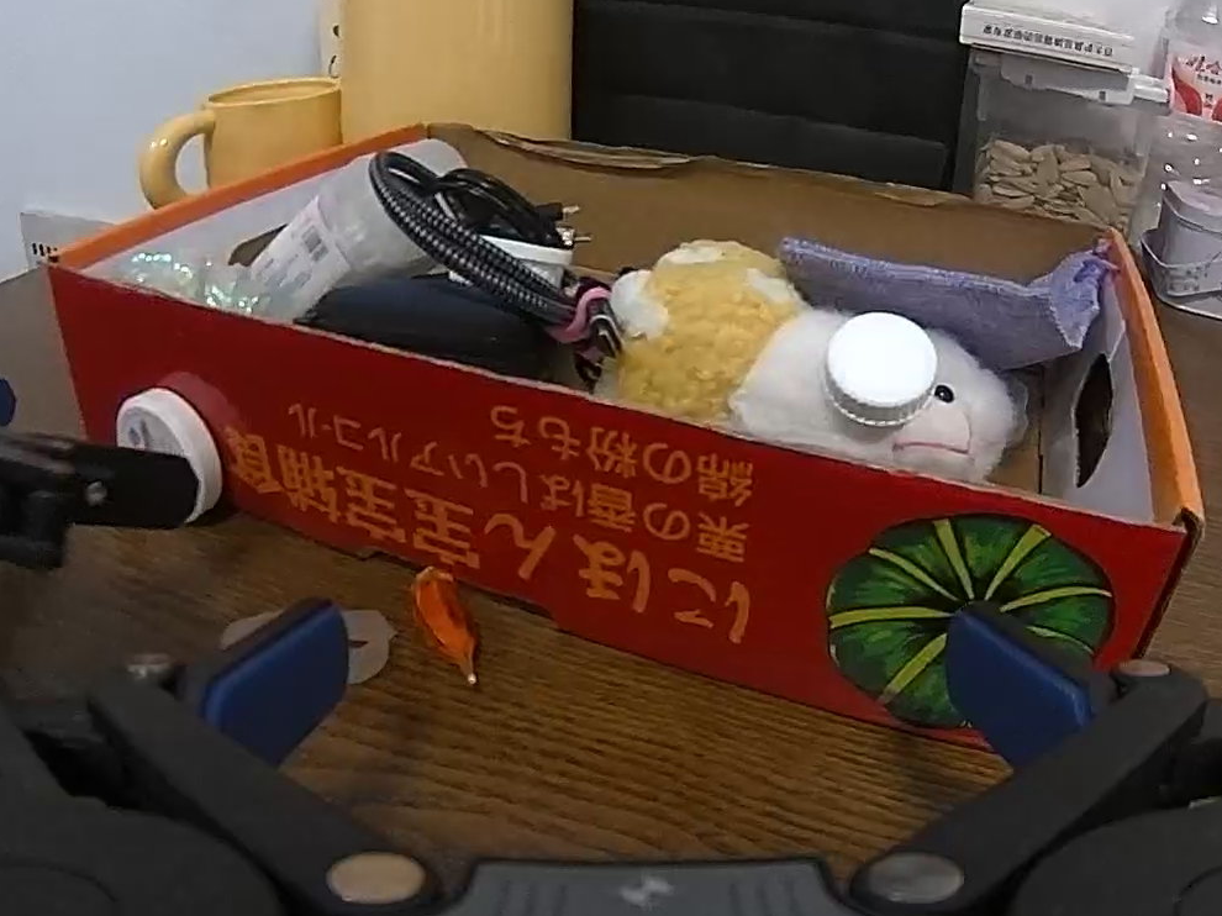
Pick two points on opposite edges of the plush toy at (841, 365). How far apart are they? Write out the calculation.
Real size ≈ 11.9 cm
Edge pixels: (613, 305), (1020, 412)
Size in pixels = √((1020 - 613)² + (412 - 305)²) = 421 px
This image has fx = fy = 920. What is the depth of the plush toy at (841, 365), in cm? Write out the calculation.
Distance = focal length · real size / size in pixels = 920 · 11.9 / 421 = 26.0 cm
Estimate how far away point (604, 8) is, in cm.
56.3
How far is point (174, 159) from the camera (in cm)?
47.6
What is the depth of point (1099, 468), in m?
0.23
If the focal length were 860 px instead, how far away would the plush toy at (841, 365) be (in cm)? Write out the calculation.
Distance = focal length · real size / size in pixels = 860 · 11.9 / 421 = 24.3 cm
